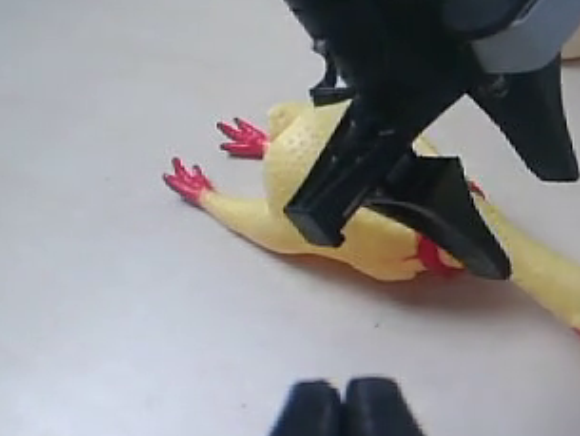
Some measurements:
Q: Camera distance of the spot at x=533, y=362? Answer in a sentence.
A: The spot at x=533, y=362 is at a depth of 436 mm.
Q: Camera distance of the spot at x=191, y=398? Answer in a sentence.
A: The spot at x=191, y=398 is at a depth of 487 mm.
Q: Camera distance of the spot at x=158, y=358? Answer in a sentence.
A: The spot at x=158, y=358 is at a depth of 514 mm.
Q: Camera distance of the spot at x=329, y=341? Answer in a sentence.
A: The spot at x=329, y=341 is at a depth of 485 mm.
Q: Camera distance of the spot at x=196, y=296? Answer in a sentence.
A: The spot at x=196, y=296 is at a depth of 542 mm.
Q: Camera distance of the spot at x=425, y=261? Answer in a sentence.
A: The spot at x=425, y=261 is at a depth of 466 mm.
